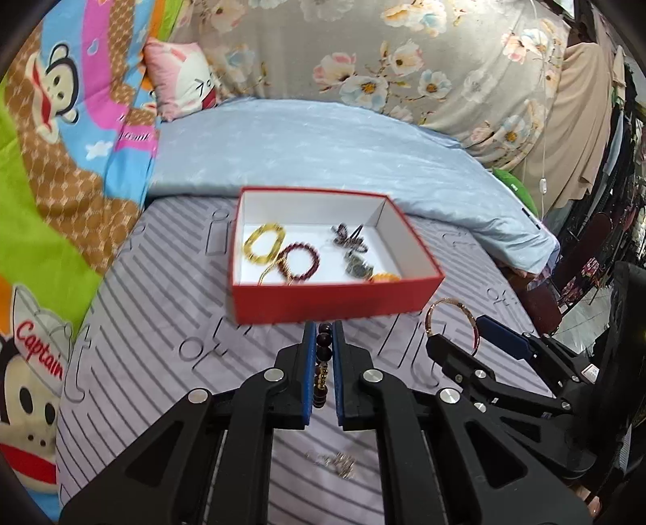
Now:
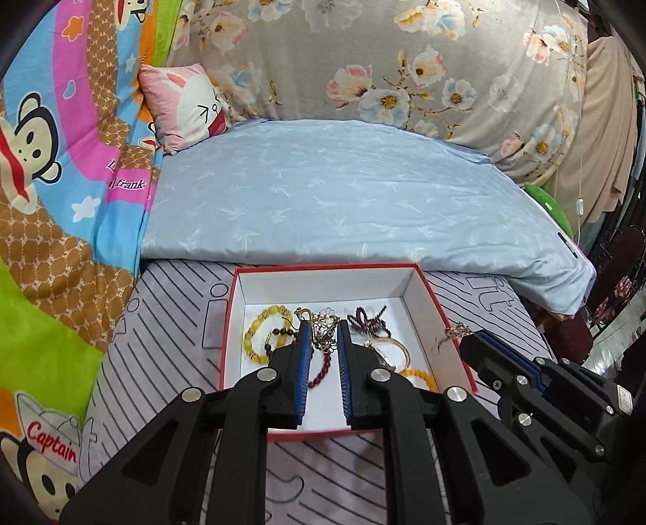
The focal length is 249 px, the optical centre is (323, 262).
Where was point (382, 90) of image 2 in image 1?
[363, 77]
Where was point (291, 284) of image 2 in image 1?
[286, 203]
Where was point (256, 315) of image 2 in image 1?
[254, 230]
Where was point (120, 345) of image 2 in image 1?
[125, 258]
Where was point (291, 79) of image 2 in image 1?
[281, 62]
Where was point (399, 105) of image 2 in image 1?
[378, 91]
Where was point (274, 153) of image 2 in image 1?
[263, 123]
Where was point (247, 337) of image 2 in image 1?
[247, 244]
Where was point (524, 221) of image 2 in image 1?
[488, 194]
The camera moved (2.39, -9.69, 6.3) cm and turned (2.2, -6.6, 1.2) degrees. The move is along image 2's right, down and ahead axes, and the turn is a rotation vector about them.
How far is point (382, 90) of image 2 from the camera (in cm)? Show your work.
Match in image 1: (363, 77)
Lens distortion: too large to triangulate
Estimated depth ≈ 81.5 cm
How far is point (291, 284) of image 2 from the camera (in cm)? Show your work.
Match in image 1: (286, 203)
Lens distortion: small
Without the rotation = (286, 203) rotated by (-2.2, 6.6, -1.2) degrees = (314, 214)
Parallax in y = 214 - 284 = -70 px
Pixels from centre = 214 - 262 = -48 px
Depth = (focal length × move down - pixels from centre × move ahead) / parallax = (249 × (-9.69) - (-48) × 6.3) / (-70) = (-2412.81 - (-302.4)) / (-70) = -2110.41 / (-70) = 30.1 cm
